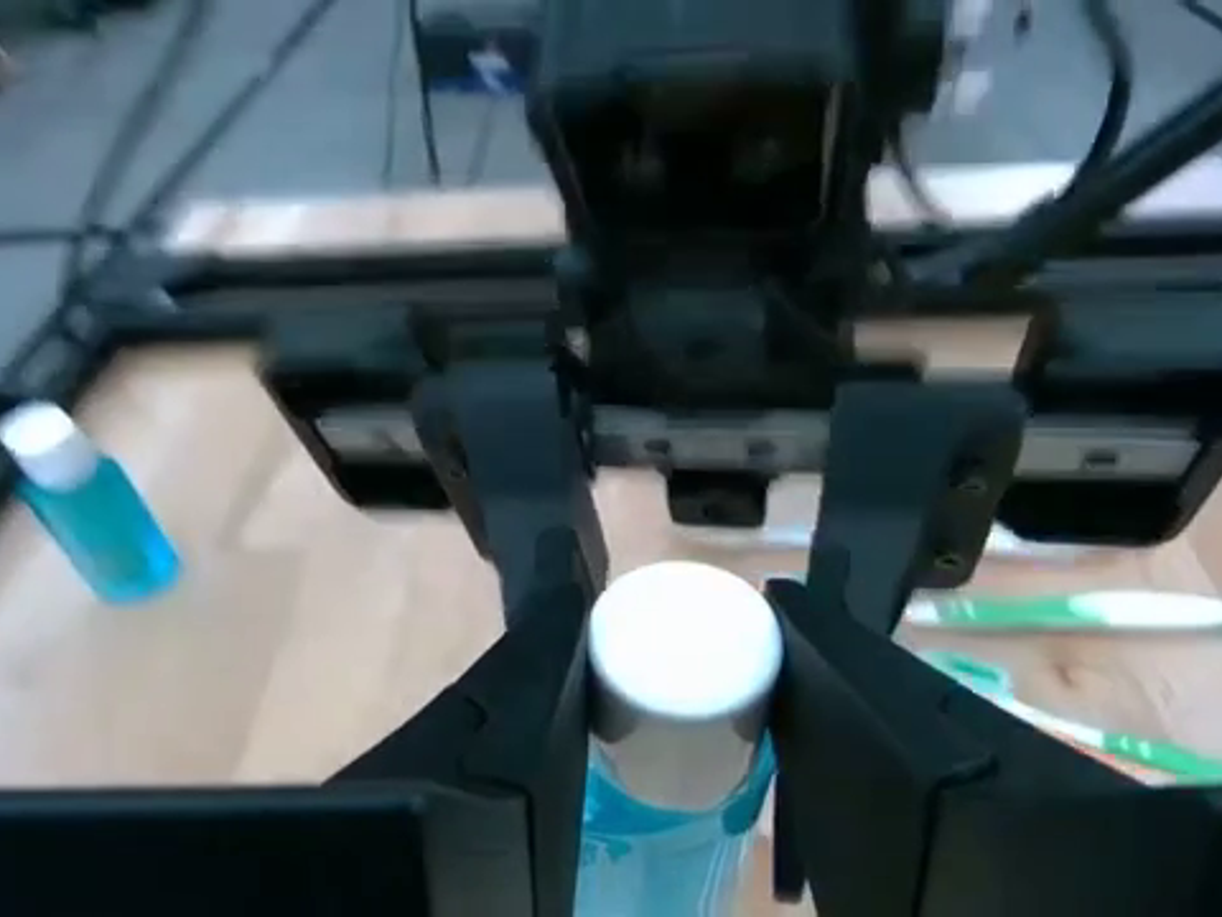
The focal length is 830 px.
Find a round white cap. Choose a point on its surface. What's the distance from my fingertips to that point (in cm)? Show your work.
Where the fingertips would meet: at (668, 611), depth ≈ 11.0 cm
Round white cap: at (44, 441), depth ≈ 30.0 cm
Forward = object depth − fingertip depth = 30.0 − 11.0 = 19.0 cm
Right of the fingertips ≈ -21.1 cm
Down from the fingertips ≈ -2.8 cm
Straight-line distance = √(forward² + right² + down²) = √(19.0² + (-21.1)² + (-2.8)²) = 28.5 cm
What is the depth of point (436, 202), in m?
0.608
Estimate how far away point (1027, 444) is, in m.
0.146
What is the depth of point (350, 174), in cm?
267.2
